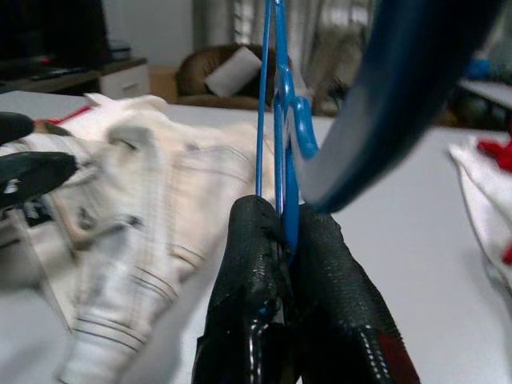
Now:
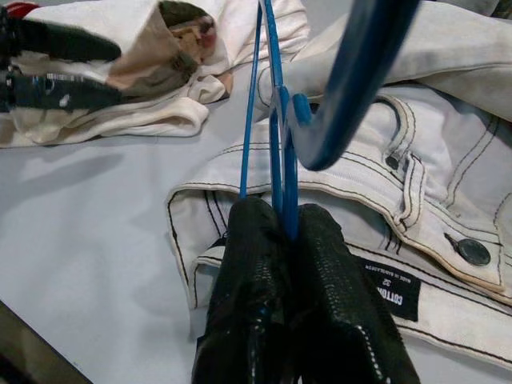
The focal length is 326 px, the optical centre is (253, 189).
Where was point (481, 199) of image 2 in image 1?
hidden
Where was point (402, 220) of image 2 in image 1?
hidden
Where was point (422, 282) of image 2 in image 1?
hidden
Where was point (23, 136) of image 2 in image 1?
out of view
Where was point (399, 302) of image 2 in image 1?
hidden
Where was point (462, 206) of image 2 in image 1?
hidden
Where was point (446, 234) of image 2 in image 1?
hidden
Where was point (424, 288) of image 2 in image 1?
hidden
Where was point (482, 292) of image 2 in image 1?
hidden
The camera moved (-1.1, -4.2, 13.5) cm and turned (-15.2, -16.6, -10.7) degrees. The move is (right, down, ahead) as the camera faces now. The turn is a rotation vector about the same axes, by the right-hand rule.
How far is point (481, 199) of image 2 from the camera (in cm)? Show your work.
Match in image 1: hidden, so can't triangulate
Estimated depth: about 19.1 cm
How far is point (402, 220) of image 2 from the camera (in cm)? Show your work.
Match in image 1: hidden, so can't triangulate
Estimated depth: about 16.7 cm
